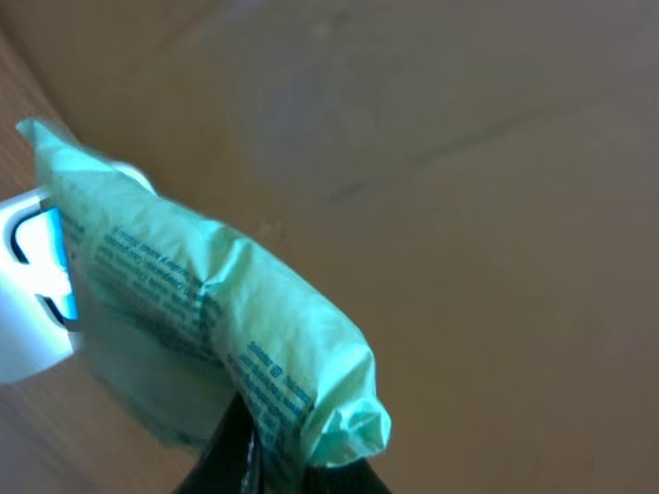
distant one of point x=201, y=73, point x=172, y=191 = point x=172, y=191
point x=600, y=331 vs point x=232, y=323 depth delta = 221 mm
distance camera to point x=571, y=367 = 322 mm
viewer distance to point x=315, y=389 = 74 mm
